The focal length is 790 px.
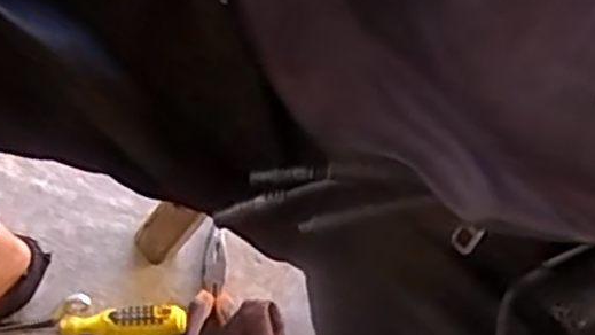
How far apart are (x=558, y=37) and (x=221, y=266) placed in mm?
564

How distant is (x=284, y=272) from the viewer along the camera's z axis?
0.779 meters

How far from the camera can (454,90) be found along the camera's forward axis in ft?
0.931

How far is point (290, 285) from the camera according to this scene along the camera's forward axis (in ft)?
2.537

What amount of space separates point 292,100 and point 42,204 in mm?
505

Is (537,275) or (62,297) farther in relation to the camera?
(62,297)

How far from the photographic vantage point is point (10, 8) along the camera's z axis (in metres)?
0.325

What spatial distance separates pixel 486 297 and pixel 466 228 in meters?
0.031

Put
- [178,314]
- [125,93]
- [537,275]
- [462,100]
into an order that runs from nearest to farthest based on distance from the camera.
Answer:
[462,100], [537,275], [125,93], [178,314]

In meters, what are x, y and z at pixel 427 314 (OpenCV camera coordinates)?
(0.058, 0.067, 0.370)

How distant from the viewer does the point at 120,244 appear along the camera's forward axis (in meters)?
0.760

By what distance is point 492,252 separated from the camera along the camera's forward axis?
346mm

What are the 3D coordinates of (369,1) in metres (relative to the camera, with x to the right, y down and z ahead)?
(0.026, -0.060, 0.285)

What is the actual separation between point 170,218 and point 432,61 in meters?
0.466

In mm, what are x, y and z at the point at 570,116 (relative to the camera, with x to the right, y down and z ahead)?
(85, -16, 253)

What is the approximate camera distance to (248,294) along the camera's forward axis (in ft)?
2.537

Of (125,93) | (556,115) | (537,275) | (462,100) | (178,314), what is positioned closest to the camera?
(556,115)

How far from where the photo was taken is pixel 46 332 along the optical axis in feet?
2.289

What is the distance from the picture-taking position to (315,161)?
40.9 centimetres

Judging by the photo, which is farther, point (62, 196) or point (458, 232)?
point (62, 196)

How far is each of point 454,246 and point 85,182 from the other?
509 millimetres

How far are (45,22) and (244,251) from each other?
469mm
